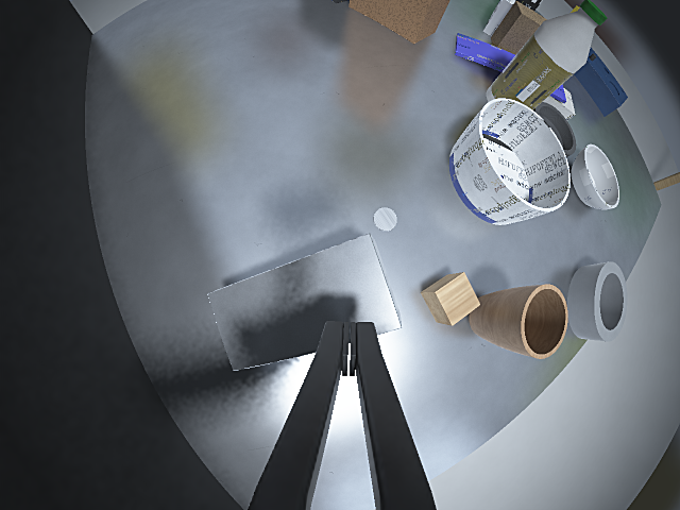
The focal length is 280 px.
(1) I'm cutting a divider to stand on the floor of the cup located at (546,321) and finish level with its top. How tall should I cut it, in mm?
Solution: about 84 mm
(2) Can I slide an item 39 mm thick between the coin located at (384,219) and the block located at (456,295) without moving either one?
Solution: yes
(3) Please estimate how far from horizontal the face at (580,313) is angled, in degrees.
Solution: about 90°
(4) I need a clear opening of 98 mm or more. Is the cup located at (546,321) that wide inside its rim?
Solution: no
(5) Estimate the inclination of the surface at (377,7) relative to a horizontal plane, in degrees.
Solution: about 90°
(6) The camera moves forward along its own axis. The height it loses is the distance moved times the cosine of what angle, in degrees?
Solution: about 9°
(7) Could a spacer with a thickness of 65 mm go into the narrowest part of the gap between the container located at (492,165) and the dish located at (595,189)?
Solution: yes
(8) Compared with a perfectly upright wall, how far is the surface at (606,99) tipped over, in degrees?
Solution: about 0°
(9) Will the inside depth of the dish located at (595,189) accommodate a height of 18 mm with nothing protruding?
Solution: yes
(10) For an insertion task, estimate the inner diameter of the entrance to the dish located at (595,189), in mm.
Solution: about 94 mm
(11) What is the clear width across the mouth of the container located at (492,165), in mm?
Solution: about 121 mm
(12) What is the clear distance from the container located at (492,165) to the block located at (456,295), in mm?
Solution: about 74 mm
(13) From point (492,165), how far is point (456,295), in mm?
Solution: about 120 mm
